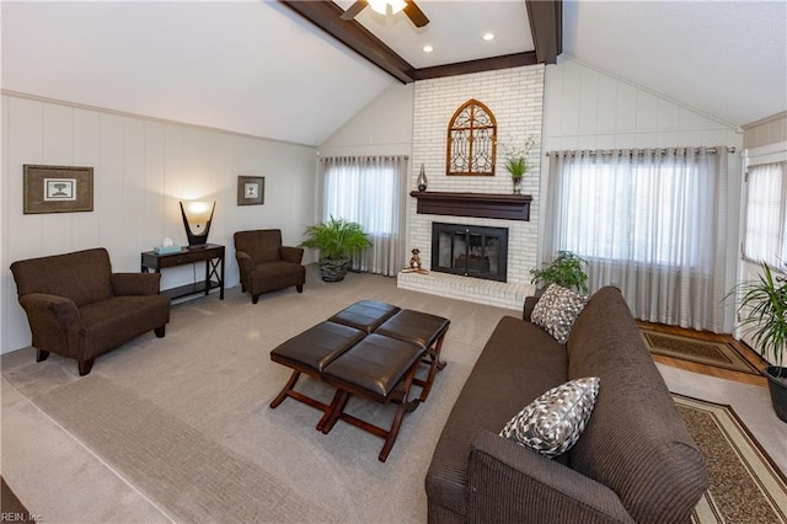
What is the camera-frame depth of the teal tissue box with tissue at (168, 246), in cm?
473.8
